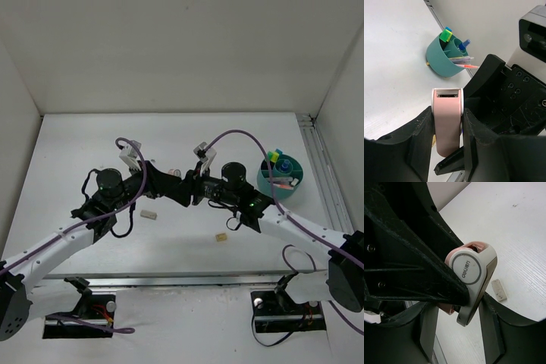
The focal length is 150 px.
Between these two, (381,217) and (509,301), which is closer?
(381,217)

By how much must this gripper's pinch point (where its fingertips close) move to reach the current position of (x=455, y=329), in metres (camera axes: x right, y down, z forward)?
(-0.002, 0.122, 0.223)

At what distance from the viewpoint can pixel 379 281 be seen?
11.6 centimetres

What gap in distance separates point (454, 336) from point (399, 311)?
0.213 m

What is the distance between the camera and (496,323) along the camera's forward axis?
0.248 feet

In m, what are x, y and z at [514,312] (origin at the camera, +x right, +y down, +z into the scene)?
(0.035, 0.023, 0.087)

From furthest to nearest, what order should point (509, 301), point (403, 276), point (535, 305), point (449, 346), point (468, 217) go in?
point (468, 217) > point (449, 346) > point (509, 301) > point (535, 305) > point (403, 276)

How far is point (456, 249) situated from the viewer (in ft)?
0.295

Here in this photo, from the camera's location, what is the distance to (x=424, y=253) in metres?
0.094

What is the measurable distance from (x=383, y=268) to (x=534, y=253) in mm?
352

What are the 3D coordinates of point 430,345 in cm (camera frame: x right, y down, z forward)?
(-1.8, 5.3, 10.9)

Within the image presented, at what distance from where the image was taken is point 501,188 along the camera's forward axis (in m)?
0.528

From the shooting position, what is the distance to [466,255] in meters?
0.087

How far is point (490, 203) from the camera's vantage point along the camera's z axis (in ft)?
1.701

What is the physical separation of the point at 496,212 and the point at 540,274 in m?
0.258

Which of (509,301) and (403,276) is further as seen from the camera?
(509,301)

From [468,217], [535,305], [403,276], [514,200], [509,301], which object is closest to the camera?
[403,276]

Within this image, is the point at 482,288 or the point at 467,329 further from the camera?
the point at 467,329

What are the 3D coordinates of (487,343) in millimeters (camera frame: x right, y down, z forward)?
(22, 47, 99)

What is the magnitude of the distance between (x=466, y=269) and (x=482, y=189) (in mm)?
597

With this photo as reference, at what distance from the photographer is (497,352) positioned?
73 millimetres

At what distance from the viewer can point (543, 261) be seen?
13.27 inches

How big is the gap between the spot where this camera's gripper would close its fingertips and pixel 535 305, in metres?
0.232

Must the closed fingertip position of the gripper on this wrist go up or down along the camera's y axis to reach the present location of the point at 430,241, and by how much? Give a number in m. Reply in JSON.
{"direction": "up", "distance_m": 0.048}

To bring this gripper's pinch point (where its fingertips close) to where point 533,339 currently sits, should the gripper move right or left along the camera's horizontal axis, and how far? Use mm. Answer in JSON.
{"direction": "right", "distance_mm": 20}

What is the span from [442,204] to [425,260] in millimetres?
660

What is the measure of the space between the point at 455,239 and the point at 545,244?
12.48 inches
